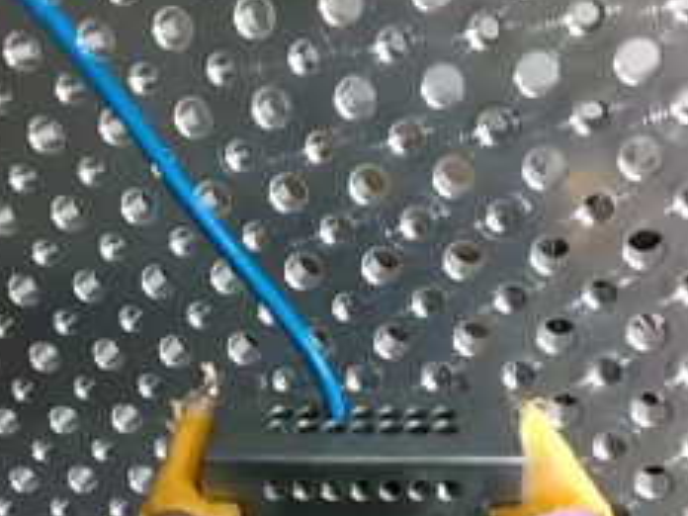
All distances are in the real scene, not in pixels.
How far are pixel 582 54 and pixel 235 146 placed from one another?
0.265 ft

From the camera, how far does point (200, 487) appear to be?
0.383 feet

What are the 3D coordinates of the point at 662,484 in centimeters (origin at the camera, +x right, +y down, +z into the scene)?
(7.9, 5.6, 21.7)

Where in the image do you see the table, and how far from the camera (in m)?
[677,158], 0.190 m

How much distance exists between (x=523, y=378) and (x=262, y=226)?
7.4 cm

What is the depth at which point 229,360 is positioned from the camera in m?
0.23

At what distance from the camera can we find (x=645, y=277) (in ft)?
0.66

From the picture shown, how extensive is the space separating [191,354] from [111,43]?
0.264 feet

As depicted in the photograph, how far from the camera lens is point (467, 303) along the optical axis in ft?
0.70

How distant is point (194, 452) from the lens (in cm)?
12.4

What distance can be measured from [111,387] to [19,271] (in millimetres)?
40

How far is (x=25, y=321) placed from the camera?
246 millimetres

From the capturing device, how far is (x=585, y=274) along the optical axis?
0.667 feet

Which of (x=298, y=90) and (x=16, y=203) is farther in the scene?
(x=16, y=203)

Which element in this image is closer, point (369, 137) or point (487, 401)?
point (487, 401)

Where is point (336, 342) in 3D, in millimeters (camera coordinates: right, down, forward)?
(-2, 21, 225)

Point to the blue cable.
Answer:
(161, 158)

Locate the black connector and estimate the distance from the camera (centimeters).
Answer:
[363, 478], 11.2 centimeters

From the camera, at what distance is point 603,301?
205mm
